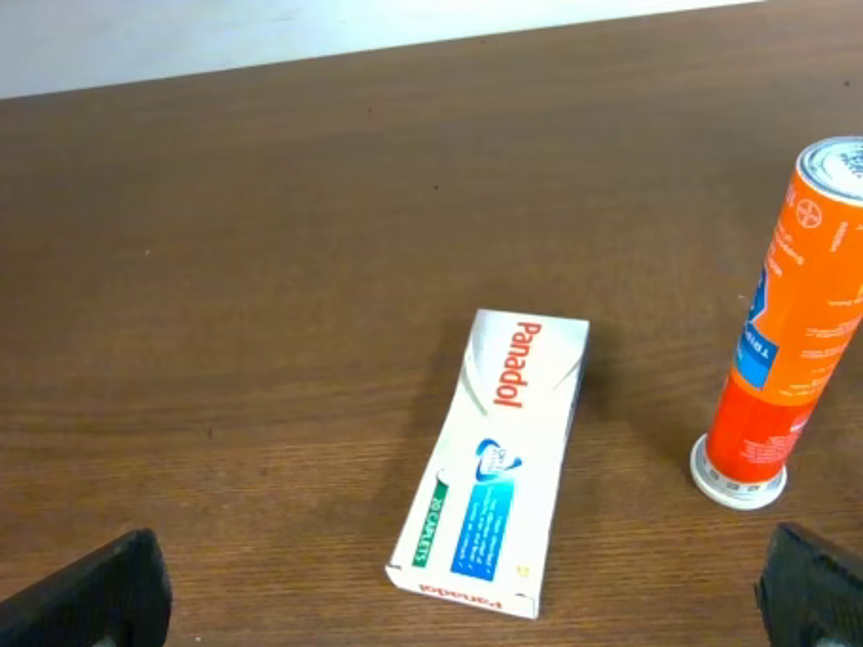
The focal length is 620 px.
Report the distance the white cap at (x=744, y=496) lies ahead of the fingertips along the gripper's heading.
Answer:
roughly 109 mm
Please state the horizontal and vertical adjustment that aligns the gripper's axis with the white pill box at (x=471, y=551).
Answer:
1 mm right, 79 mm down
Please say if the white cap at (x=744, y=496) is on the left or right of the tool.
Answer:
right
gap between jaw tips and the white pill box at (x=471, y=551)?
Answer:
roughly 113 mm
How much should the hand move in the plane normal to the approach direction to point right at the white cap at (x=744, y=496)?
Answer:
102 mm right, 78 mm down
